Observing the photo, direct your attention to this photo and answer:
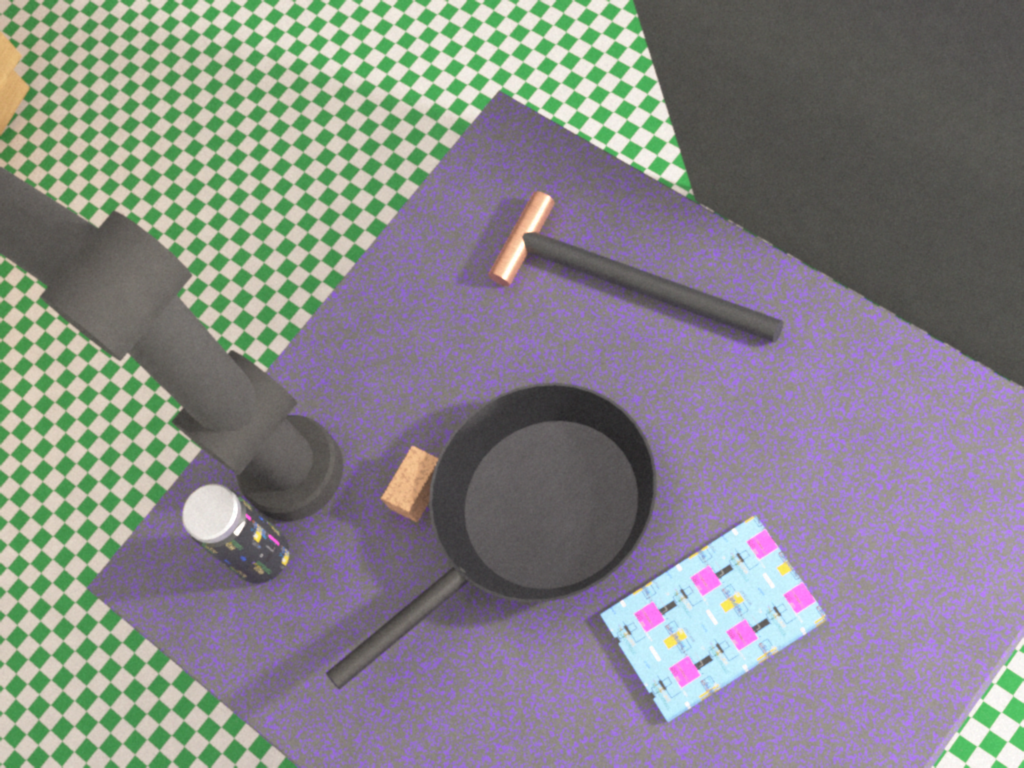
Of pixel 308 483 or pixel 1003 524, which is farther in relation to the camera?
pixel 308 483

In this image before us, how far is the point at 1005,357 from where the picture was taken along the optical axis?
2413mm

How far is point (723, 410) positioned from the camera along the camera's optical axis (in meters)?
1.86

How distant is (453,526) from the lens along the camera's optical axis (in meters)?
1.86

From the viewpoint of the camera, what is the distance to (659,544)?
5.954ft

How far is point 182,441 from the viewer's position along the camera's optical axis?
275.9 cm

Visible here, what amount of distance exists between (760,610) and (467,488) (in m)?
0.34

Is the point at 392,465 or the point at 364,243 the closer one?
the point at 392,465

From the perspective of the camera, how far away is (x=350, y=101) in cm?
294.3

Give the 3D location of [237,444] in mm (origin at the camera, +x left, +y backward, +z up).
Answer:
(272, -1759, -60)

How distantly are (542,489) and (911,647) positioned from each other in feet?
1.35

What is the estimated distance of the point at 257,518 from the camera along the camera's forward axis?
1831 millimetres

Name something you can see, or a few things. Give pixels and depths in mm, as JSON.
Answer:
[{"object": "hammer", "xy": [619, 274], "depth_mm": 1924}, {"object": "box", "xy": [411, 484], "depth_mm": 1873}]

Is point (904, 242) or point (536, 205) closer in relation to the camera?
point (536, 205)

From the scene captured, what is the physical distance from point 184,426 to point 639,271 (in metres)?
0.52

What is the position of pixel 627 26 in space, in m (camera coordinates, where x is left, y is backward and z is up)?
(-0.186, -2.866, 0.577)

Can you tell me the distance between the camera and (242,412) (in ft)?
5.70

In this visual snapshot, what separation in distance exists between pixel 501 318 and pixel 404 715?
45.0 centimetres
